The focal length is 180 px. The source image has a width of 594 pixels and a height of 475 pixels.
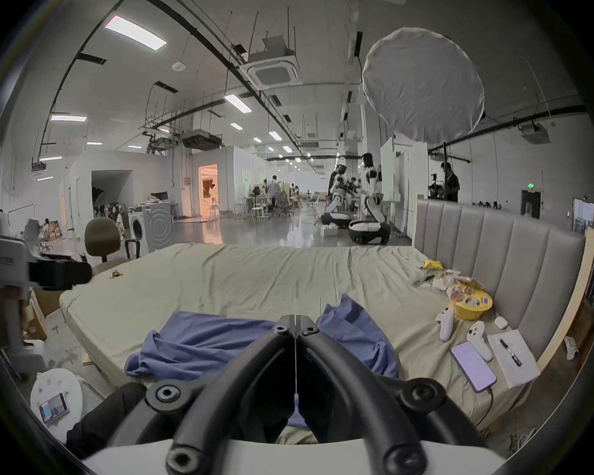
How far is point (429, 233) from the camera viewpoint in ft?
3.007

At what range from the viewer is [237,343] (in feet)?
1.317

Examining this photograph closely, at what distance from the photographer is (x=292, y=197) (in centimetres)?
701.3

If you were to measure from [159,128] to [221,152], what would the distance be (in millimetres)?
2932

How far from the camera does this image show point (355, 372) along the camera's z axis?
0.055 m

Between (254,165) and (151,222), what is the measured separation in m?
6.273

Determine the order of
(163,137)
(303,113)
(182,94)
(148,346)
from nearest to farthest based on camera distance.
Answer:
(148,346)
(182,94)
(163,137)
(303,113)

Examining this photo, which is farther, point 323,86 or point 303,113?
point 303,113

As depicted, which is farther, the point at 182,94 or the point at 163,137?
the point at 163,137

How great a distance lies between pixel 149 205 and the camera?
2.150 m

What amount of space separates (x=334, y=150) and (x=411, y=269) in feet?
25.574

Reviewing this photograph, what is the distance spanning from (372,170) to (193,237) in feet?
13.397

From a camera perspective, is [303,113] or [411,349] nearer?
[411,349]

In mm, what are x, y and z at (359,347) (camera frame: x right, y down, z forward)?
(152, 267, 382)

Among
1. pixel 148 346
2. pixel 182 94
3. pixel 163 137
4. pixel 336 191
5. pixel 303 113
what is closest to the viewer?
pixel 148 346

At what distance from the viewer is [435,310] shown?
480mm

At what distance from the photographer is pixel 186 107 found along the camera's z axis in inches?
215.99

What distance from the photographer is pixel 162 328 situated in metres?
0.420

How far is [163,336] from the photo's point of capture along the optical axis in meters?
0.385

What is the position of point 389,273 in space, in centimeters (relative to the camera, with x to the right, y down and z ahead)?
(43.7, 17.0, 78.9)

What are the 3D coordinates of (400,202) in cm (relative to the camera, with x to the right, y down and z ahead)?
(226.8, -75.9, 358.8)

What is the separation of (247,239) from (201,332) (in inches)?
136.44

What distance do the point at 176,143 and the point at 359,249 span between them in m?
8.418
